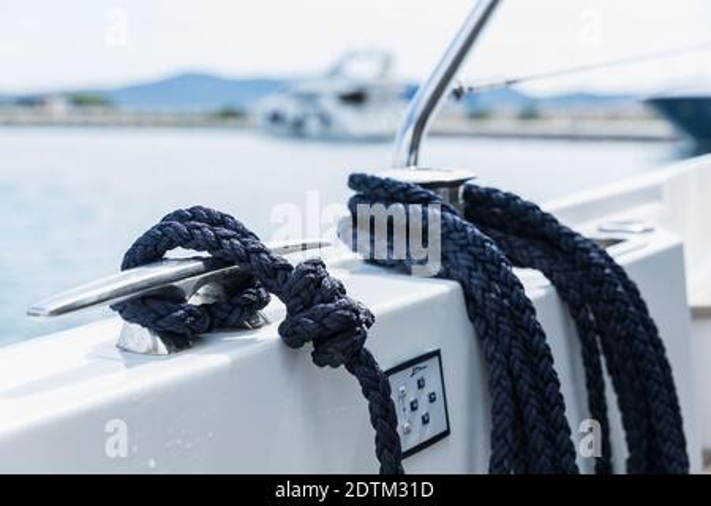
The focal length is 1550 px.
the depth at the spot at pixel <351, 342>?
137.3 cm.
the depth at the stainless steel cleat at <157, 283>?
134.8 cm.
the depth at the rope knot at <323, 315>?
137.1 cm.
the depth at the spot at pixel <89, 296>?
129.6 cm.
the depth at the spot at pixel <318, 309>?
137.7 cm.
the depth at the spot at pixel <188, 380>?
130.8 cm.
